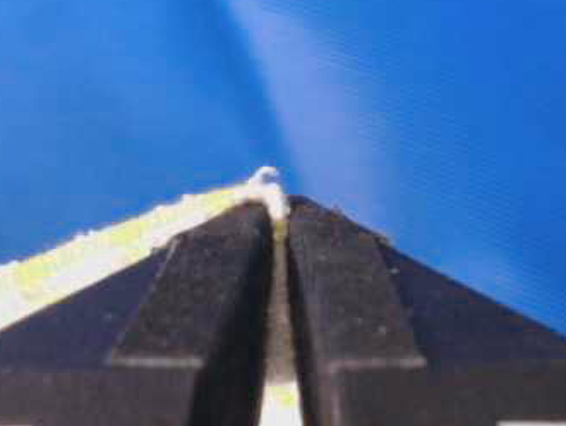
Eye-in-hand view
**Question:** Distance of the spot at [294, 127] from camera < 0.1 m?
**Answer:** No.

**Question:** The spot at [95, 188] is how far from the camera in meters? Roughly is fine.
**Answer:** 0.27

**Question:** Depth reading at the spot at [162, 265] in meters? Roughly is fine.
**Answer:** 0.11

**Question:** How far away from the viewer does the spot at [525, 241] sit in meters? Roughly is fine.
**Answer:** 0.27

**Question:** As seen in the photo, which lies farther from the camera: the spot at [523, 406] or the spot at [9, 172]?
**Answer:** spot at [9, 172]

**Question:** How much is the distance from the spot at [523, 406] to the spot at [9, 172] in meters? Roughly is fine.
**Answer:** 0.21

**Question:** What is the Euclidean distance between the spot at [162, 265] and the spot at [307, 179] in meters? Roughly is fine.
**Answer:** 0.16

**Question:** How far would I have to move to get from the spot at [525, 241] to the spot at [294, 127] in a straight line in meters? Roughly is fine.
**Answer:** 0.06

